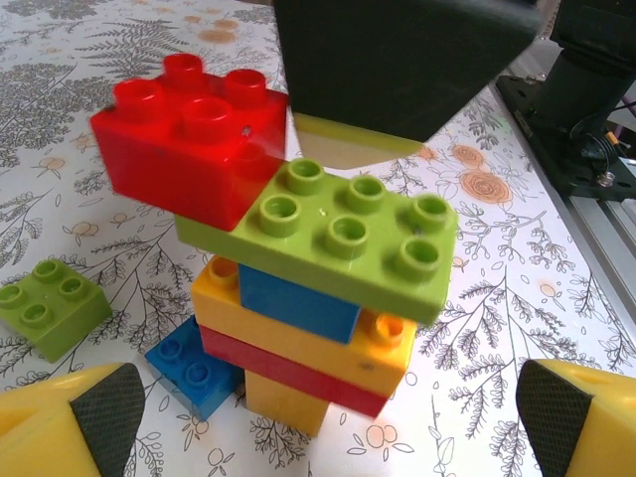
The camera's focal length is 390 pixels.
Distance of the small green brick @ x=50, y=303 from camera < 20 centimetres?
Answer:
yes
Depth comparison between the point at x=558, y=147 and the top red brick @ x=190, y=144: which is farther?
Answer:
the point at x=558, y=147
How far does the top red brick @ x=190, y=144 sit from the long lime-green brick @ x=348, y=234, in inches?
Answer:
Just about 1.5 inches.
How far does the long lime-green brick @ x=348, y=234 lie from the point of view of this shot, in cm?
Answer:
Depth: 8.4 centimetres.
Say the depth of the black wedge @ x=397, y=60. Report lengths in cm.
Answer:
The black wedge @ x=397, y=60 sits about 8.3 centimetres away.
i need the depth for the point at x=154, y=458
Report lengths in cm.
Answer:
The camera is 14.4 centimetres from the point at x=154, y=458.
